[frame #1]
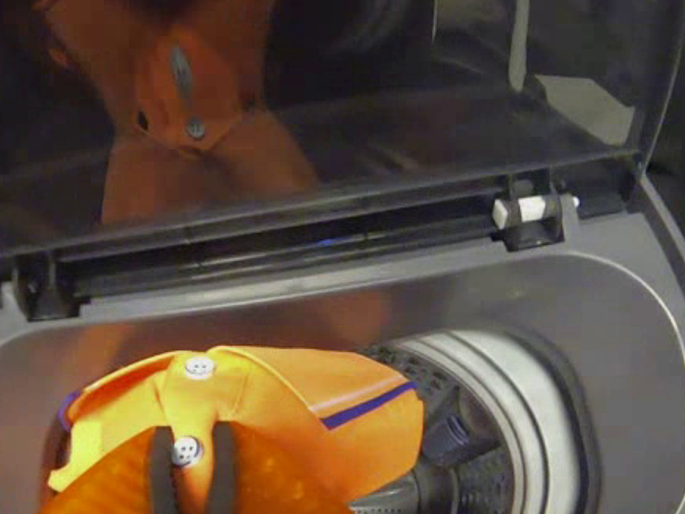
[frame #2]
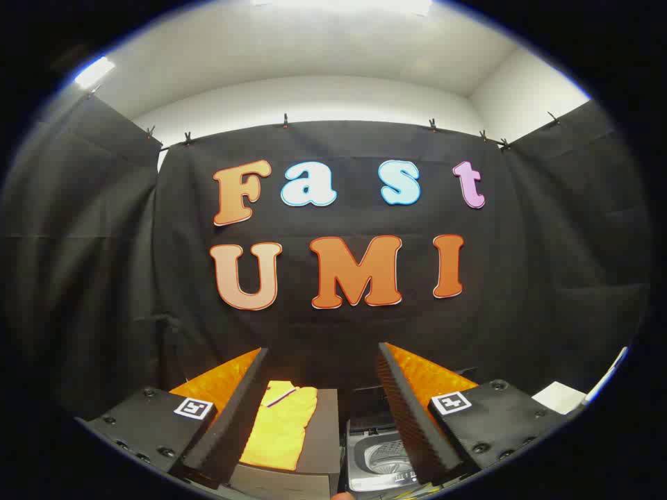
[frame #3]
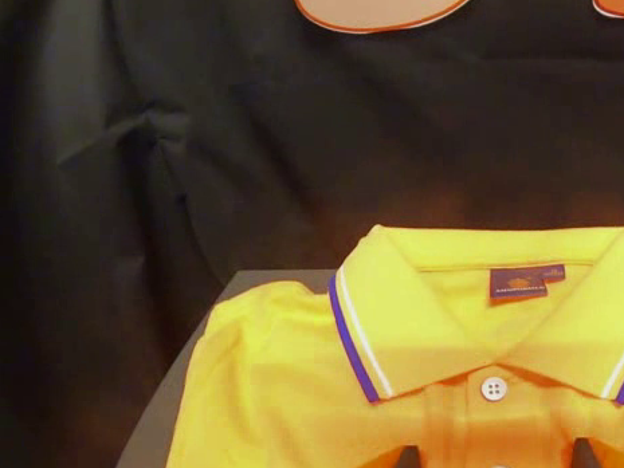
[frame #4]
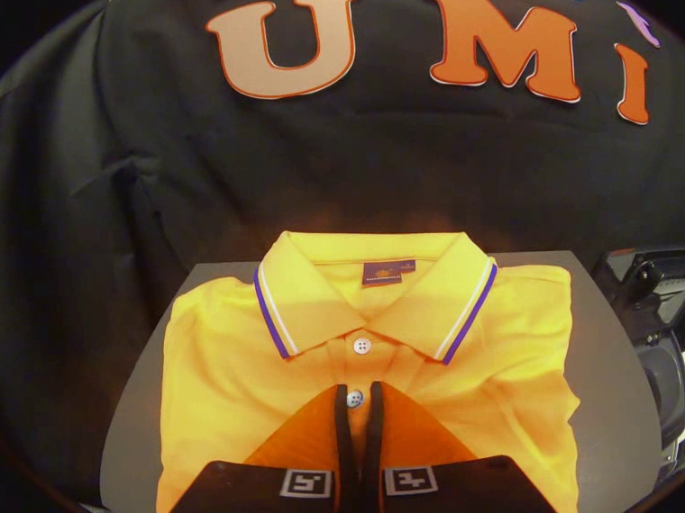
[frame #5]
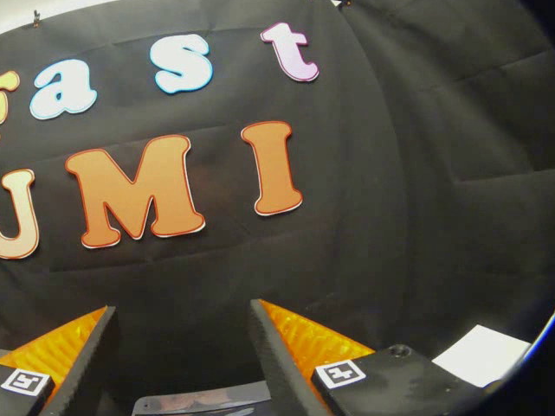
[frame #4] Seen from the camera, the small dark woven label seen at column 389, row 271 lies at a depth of 0.224 metres.
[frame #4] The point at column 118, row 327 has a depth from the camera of 0.488 metres.
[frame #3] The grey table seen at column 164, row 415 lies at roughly 0.218 metres from the camera.
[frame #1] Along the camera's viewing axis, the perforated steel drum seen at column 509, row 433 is 0.260 metres out.
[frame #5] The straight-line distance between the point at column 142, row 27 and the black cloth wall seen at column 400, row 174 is 1.213 metres.
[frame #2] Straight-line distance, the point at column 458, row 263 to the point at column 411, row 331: 0.421 metres.
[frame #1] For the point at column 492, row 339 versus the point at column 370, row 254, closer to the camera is the point at column 370, row 254.
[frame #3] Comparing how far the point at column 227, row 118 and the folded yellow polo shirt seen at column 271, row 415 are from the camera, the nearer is the folded yellow polo shirt seen at column 271, row 415.
